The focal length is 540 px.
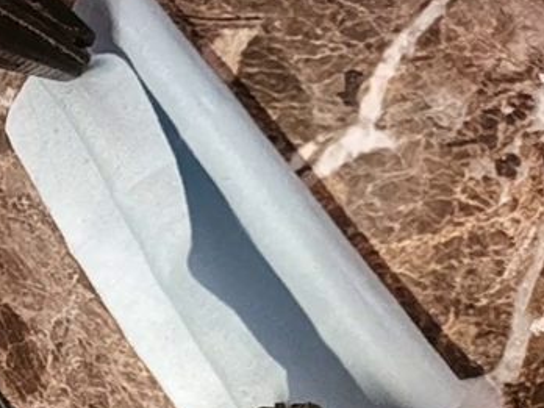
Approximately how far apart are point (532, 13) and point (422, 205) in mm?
52

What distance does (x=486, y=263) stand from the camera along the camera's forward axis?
11.0 centimetres

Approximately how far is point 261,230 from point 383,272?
1.14 inches

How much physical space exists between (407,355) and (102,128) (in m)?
0.093

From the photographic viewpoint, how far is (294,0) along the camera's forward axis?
0.125 metres

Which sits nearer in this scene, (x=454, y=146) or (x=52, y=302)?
(x=454, y=146)

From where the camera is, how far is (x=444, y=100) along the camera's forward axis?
0.374ft

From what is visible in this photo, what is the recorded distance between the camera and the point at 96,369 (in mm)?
139

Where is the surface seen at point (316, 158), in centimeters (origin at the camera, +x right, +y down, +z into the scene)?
(1.0, -1.0, 12.3)

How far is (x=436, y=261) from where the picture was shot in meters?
0.114

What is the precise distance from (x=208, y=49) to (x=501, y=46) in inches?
2.82

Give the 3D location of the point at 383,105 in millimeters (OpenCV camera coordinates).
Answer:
(25, -22, 118)

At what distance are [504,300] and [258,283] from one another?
0.055m

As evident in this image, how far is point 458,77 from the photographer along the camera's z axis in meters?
0.113

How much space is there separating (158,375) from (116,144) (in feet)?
0.199

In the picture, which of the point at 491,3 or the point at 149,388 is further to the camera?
the point at 149,388

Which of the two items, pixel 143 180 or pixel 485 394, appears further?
pixel 143 180

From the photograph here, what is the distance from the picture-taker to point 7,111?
152 mm

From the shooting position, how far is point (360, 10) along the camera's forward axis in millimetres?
120

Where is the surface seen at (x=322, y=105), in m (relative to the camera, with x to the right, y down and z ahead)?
(0.012, -0.023, 0.122)

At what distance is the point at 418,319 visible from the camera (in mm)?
115
